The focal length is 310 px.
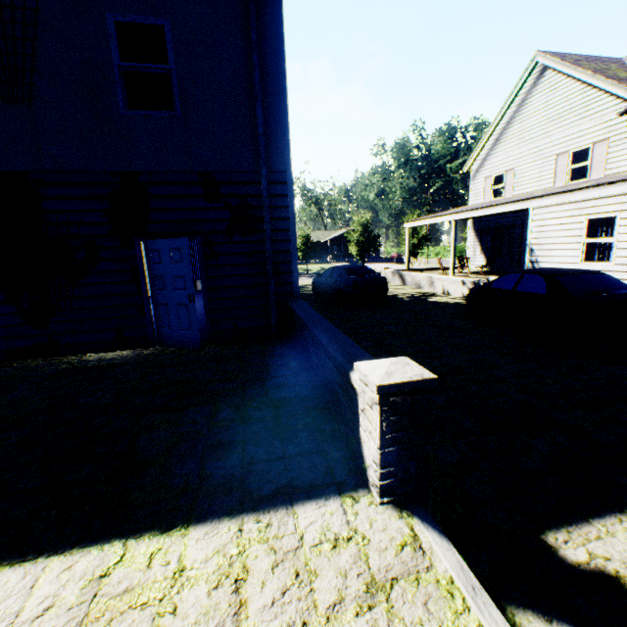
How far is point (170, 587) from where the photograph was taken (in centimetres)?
181

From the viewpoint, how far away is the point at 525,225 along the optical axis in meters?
18.1

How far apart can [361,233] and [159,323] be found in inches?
1189

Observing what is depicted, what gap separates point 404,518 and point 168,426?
2.64 meters

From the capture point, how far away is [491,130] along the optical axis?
19.4 metres

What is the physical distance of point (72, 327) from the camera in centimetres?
625

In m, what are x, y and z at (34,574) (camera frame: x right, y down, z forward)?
(-1.71, 1.60, 1.92)

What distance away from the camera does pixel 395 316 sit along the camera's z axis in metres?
10.8

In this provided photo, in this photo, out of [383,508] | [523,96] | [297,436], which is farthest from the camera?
[523,96]

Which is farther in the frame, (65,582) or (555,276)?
(555,276)

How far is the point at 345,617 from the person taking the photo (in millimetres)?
1623

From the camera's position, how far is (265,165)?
21.2 ft

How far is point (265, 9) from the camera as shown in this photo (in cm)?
595

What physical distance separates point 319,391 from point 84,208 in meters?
5.62

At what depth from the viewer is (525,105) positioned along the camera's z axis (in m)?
17.4

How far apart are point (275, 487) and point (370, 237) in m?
33.3

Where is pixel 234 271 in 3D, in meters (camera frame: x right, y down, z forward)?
(-1.69, -0.89, 6.71)

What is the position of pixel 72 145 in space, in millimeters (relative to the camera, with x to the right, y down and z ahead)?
(-4396, -3059, 5707)

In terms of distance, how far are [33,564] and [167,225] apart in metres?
5.56

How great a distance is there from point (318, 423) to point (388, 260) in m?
63.7

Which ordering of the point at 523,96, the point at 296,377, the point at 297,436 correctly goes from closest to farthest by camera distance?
the point at 297,436 < the point at 296,377 < the point at 523,96

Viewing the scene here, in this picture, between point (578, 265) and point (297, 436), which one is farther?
point (578, 265)

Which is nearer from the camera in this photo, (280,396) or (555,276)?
(280,396)
